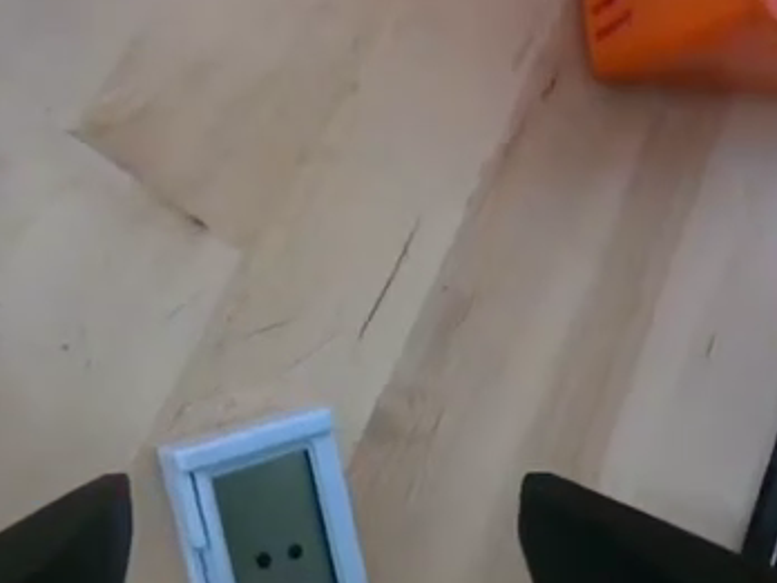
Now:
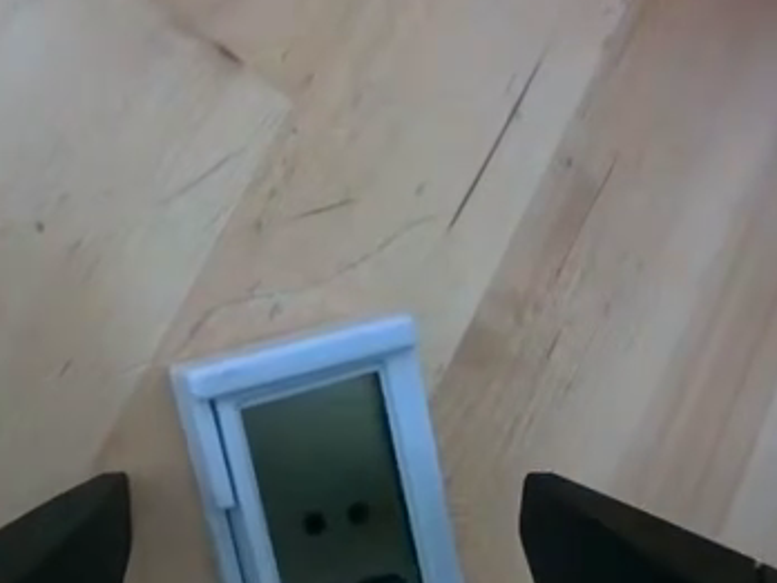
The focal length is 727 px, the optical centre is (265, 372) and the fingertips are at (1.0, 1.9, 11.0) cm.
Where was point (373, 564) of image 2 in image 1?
out of view
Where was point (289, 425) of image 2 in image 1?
[245, 489]
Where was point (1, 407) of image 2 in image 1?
[38, 477]
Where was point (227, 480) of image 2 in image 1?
[201, 528]
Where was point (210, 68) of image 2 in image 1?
[184, 232]
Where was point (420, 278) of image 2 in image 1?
[338, 376]
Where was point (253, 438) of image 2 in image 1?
[220, 499]
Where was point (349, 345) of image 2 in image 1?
[286, 430]
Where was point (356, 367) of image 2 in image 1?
[291, 446]
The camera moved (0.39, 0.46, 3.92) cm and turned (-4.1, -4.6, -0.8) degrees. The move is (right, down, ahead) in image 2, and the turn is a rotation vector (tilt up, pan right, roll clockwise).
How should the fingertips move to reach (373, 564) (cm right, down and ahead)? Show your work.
In image 1: out of view, so can't triangulate
Depth ~ 9.9 cm
Right of the camera = (x - centre x) * depth / focal length = (373 - 265) * 9.9 / 727 = 1.5 cm
Down from the camera = (y - centre y) * depth / focal length = (564 - 372) * 9.9 / 727 = 2.6 cm
Offset = (right, down, depth) - fingertips = (1.5, 2.6, 9.9) - (1.0, 1.9, 11.0) = (0.5, 0.7, -1.1) cm
Would closing now pinch that exact spot? yes
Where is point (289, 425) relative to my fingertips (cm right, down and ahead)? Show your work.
In image 1: (245, 489)
Lens distortion: small, but there's too little parallax to triangulate reliably
Depth ~ 9.3 cm
Right of the camera = (x - centre x) * depth / focal length = (289 - 265) * 9.3 / 727 = 0.3 cm
Down from the camera = (y - centre y) * depth / focal length = (425 - 372) * 9.3 / 727 = 0.7 cm
Offset = (right, down, depth) - fingertips = (0.3, 0.7, 9.3) - (1.0, 1.9, 11.0) = (-0.7, -1.2, -1.7) cm
Would closing now pinch that exact spot? maybe
